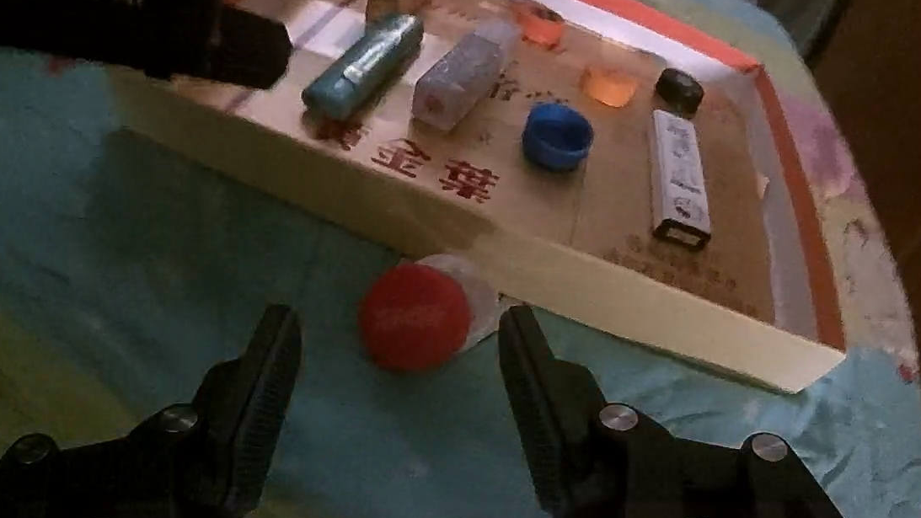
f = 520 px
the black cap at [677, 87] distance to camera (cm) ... 27.1
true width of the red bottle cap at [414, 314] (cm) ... 3.1
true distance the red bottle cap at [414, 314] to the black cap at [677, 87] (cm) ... 22.5
